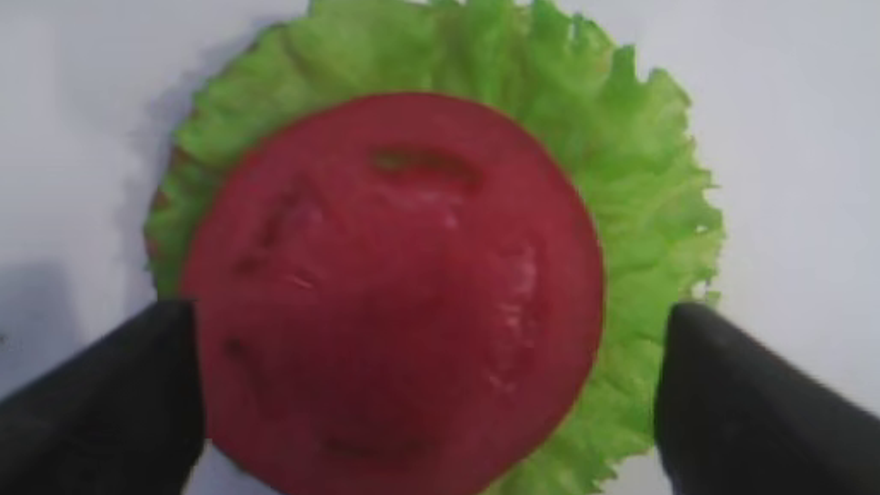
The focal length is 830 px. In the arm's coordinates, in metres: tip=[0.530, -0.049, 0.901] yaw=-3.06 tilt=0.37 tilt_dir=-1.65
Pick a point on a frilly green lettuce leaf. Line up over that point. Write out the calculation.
Frilly green lettuce leaf: at (540, 64)
Spot straight below the gripper: (422, 330)
Offset right in the picture ≈ 0.024 m
Offset up in the picture ≈ 0.050 m
Picture right, in the arm's axes = (cos(yaw), sin(yaw)) = (cos(-3.06), sin(-3.06)) = (-0.997, -0.082)
Picture up, in the arm's axes = (-sin(yaw), cos(yaw)) = (0.082, -0.997)
Move = offset right × picture right + offset up × picture up = 0.024 × (-0.997, -0.082) + 0.050 × (0.082, -0.997) = (-0.020, -0.052) m
New position = tip + move = (0.530, -0.049) + (-0.020, -0.052) = (0.510, -0.101) m
Distance to move = √((-0.020)² + (-0.052)²) = 0.056 m
Lined up already (within 0.02 m)? 0.056 ≥ 0.02, so no
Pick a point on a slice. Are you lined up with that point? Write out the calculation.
Slice: at (391, 278)
Spot straight below the gripper: (422, 330)
Offset right in the picture ≈ -0.006 m
Offset up in the picture ≈ 0.010 m
Picture right, in the arm's axes = (cos(yaw), sin(yaw)) = (cos(-3.06), sin(-3.06)) = (-0.997, -0.082)
Picture up, in the arm's axes = (-sin(yaw), cos(yaw)) = (0.082, -0.997)
Move = offset right × picture right + offset up × picture up = -0.006 × (-0.997, -0.082) + 0.010 × (0.082, -0.997) = (0.007, -0.009) m
New position = tip + move = (0.530, -0.049) + (0.007, -0.009) = (0.537, -0.058) m
Distance to move = √(0.007² + (-0.009)²) = 0.011 m
Lined up (within 0.02 m)? 0.011 < 0.02, so yes
